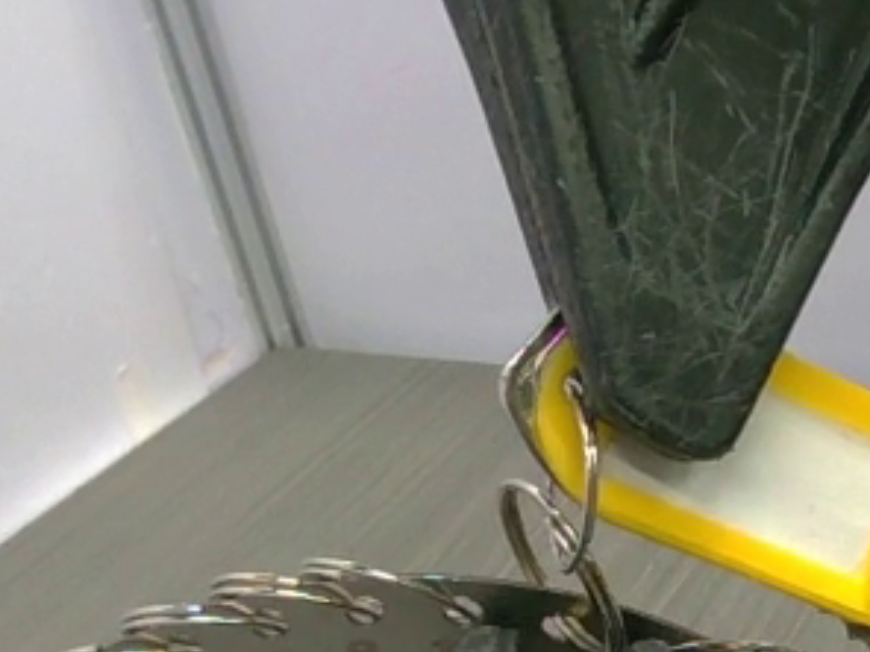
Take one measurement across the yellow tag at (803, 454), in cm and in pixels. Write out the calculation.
True span ≈ 2.1 cm
Opposite edges: (754, 578), (835, 376)
Apparent span = √((835 - 754)² + (578 - 376)²) = 218 px
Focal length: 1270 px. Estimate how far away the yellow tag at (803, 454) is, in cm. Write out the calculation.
Distance from the camera = focal length × true span / apparent span = 1270 × 2.1 / 218 = 12.2 cm
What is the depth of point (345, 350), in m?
0.932
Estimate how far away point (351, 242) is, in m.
0.879
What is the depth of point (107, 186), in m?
0.822
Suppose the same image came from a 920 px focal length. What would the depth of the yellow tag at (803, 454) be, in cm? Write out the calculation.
Distance from the camera = focal length × true span / apparent span = 920 × 2.1 / 218 = 8.9 cm
